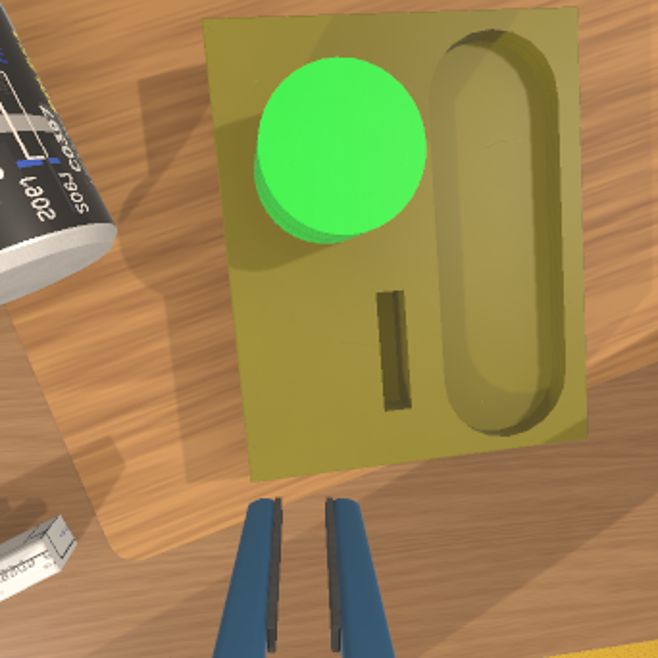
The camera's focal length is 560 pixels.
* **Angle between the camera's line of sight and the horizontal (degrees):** 80
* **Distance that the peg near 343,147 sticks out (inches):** 1.4
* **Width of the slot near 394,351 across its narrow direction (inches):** 0.4
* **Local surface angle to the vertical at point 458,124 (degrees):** 90
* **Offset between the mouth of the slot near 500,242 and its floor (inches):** 0.4
